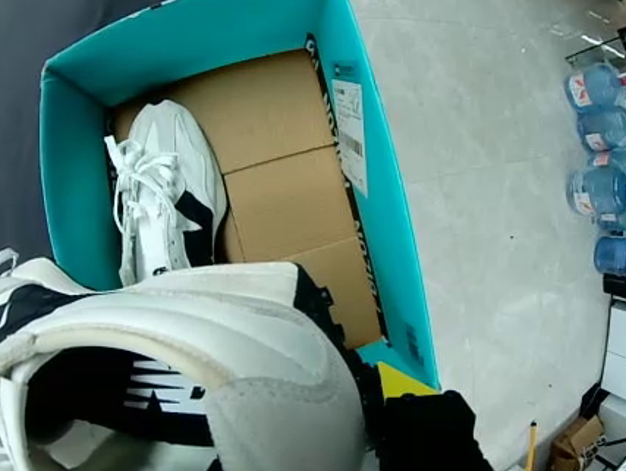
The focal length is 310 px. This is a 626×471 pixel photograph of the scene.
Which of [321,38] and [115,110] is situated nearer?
[321,38]

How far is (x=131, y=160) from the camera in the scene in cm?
23.9

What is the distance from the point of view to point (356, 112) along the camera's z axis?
0.25m

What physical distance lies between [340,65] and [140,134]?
0.21 metres

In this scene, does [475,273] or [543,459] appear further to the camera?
[543,459]

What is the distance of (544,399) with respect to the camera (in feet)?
4.74

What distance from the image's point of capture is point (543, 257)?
4.428ft

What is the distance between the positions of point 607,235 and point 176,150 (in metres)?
2.48

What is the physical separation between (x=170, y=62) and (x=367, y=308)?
380mm

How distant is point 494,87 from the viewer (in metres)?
1.25

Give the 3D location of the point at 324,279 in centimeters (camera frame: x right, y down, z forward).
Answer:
(1.4, 5.3, 36.6)

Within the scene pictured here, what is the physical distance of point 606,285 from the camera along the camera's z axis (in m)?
1.46

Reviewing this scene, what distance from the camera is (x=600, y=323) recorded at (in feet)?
4.96

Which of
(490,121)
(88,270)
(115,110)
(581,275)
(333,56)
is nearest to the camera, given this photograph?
(88,270)

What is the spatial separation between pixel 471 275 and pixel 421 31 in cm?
119.8

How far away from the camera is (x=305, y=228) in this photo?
1.189ft

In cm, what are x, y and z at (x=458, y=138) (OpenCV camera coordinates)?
(63.9, -44.6, 122.8)
